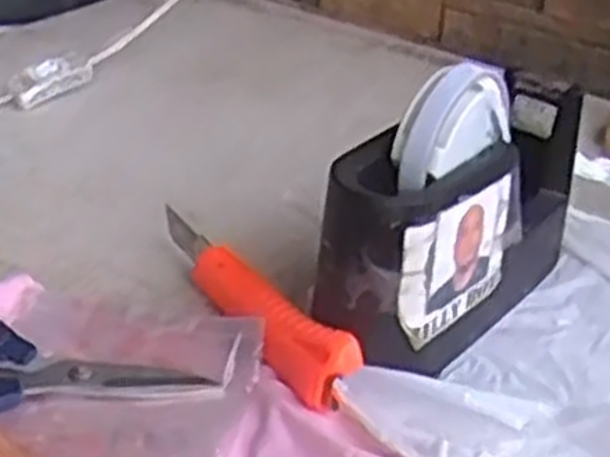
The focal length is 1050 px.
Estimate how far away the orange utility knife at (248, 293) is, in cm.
51.4
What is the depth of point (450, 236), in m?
0.481
